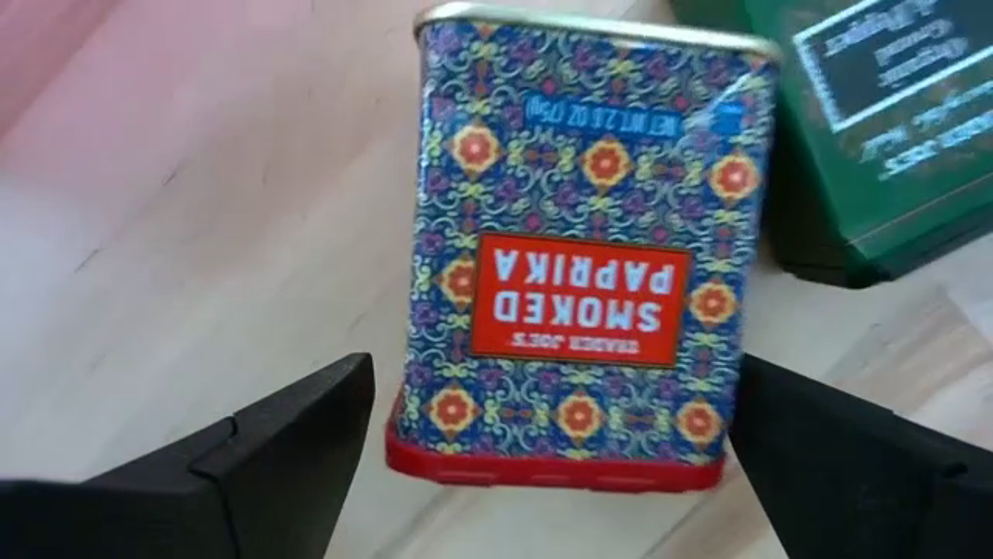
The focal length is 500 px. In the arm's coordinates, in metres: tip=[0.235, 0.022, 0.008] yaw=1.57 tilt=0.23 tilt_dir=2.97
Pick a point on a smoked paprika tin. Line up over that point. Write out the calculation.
Smoked paprika tin: at (574, 247)
Spot straight below the gripper: (547, 371)
Offset right in the picture ≈ 0.001 m
Offset up in the picture ≈ 0.029 m
Picture right, in the arm's axes = (cos(yaw), sin(yaw)) = (cos(1.57), sin(1.57)) = (0.001, 1.000)
Picture up, in the arm's axes = (-sin(yaw), cos(yaw)) = (-1.000, 0.001)
Move = offset right * picture right + offset up * picture up = 0.001 * (0.001, 1.000) + 0.029 * (-1.000, 0.001) = (-0.029, 0.001) m
New position = tip + move = (0.235, 0.022) + (-0.029, 0.001) = (0.206, 0.023) m
Distance to move = sqrt((-0.029)^2 + 0.001^2) = 0.029 m
Already lined up (within 0.02 m)? 0.029 >= 0.02, so no
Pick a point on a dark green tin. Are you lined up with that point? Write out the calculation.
Dark green tin: at (877, 140)
Spot straight below the gripper: (547, 371)
Offset right in the picture ≈ 0.064 m
Offset up in the picture ≈ 0.049 m
Picture right, in the arm's axes = (cos(yaw), sin(yaw)) = (cos(1.57), sin(1.57)) = (0.001, 1.000)
Picture up, in the arm's axes = (-sin(yaw), cos(yaw)) = (-1.000, 0.001)
Move = offset right * picture right + offset up * picture up = 0.064 * (0.001, 1.000) + 0.049 * (-1.000, 0.001) = (-0.049, 0.064) m
New position = tip + move = (0.235, 0.022) + (-0.049, 0.064) = (0.186, 0.086) m
Distance to move = sqrt((-0.049)^2 + 0.064^2) = 0.081 m
Lined up (within 0.02 m)? 0.081 >= 0.02, so no
